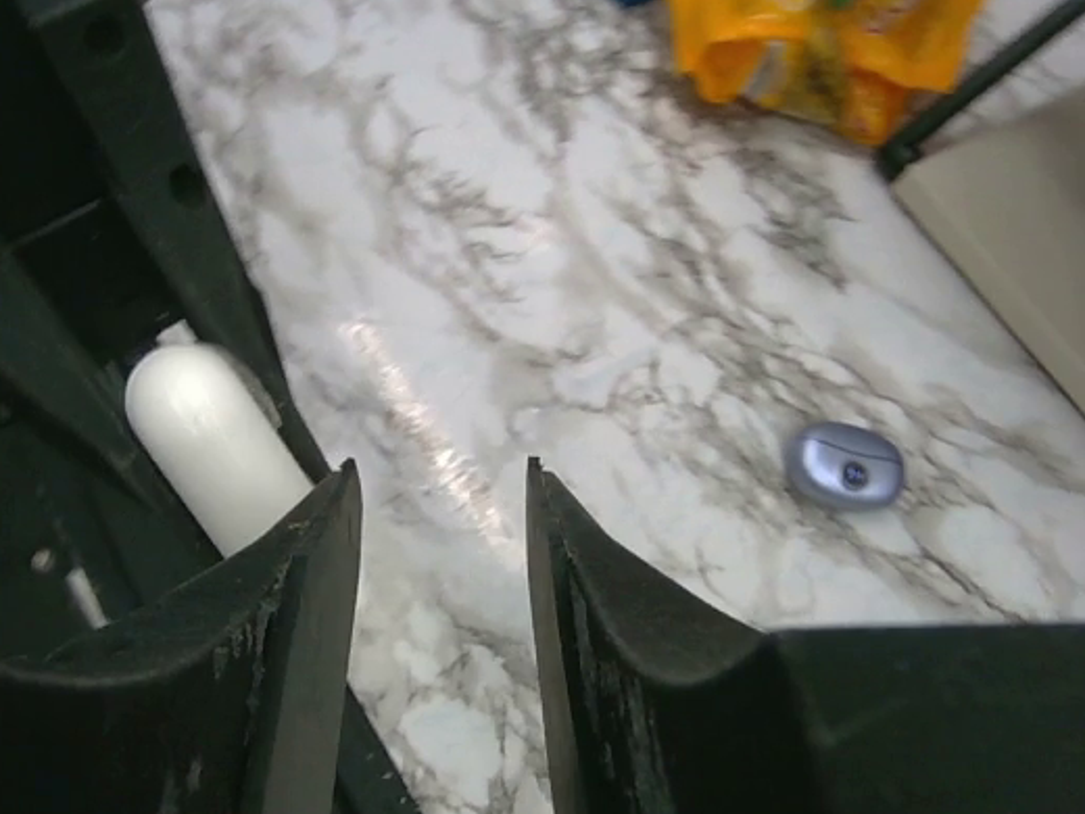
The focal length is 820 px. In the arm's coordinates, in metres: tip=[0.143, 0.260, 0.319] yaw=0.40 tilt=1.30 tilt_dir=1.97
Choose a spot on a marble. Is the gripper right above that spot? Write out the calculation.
Marble: at (518, 251)
Spot straight below the gripper: (461, 664)
Error right in the image: about 0.035 m
Error up in the image: about 0.248 m
Image right, in the arm's axes = (cos(yaw), sin(yaw)) = (cos(0.40), sin(0.40)) = (0.921, 0.389)
Image up, in the arm's axes = (-sin(yaw), cos(yaw)) = (-0.389, 0.921)
Move = error right * image right + error up * image up = 0.035 * (0.921, 0.389) + 0.248 * (-0.389, 0.921) = (-0.064, 0.242) m
Goal = tip + move = (0.143, 0.260) + (-0.064, 0.242) = (0.079, 0.502) m
Distance to move = sqrt((-0.064)^2 + 0.242^2) = 0.250 m
Lined up (within 0.02 m)? 0.250 >= 0.02, so no
